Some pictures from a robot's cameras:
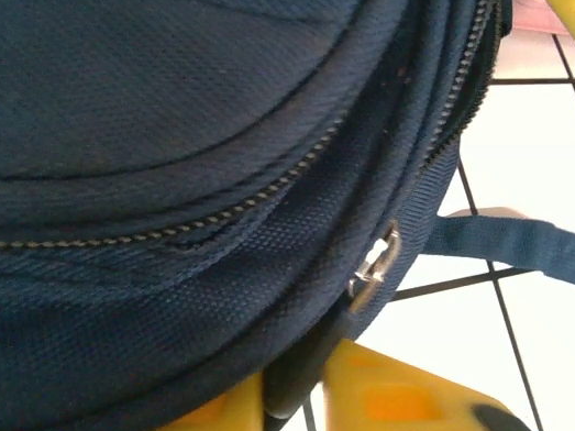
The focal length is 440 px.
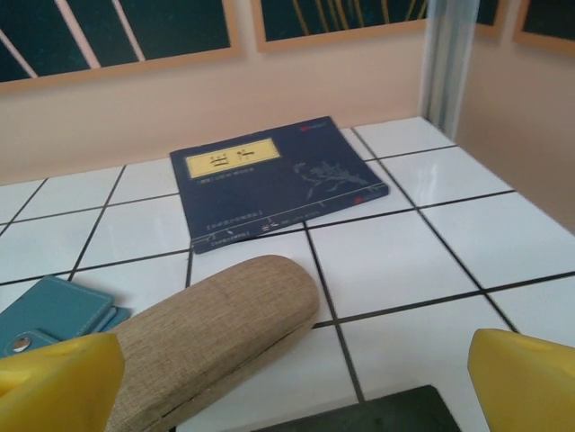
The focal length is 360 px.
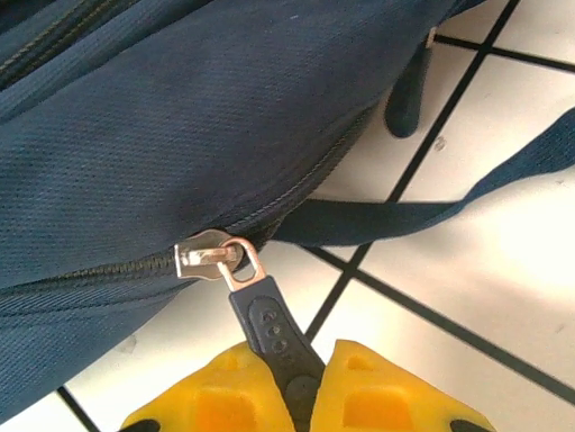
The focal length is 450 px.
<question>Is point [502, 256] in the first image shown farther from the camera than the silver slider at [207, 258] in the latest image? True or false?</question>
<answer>true</answer>
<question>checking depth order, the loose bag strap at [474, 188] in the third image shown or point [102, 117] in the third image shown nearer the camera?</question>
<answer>point [102, 117] in the third image shown</answer>
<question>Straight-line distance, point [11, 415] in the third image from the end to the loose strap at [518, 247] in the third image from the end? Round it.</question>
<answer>approx. 21 centimeters</answer>
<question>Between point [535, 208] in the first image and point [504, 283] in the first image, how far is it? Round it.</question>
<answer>approx. 5 centimeters</answer>
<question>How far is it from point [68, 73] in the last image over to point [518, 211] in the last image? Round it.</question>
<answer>approx. 13 centimeters</answer>
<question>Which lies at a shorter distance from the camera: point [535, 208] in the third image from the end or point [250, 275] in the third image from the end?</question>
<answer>point [250, 275] in the third image from the end</answer>
